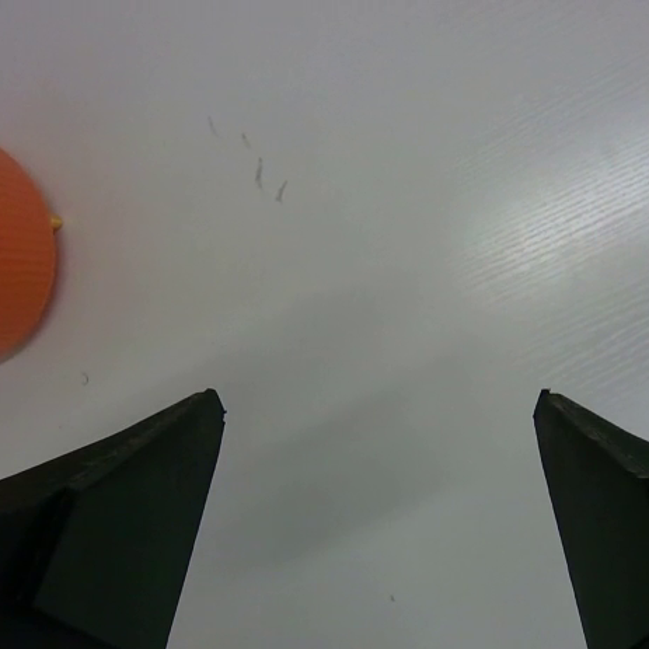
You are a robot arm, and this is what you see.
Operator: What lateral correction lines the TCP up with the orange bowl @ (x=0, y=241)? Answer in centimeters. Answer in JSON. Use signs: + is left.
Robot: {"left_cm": 19.5}
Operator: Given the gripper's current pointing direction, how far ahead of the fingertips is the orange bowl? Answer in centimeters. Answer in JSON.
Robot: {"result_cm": 13.4}
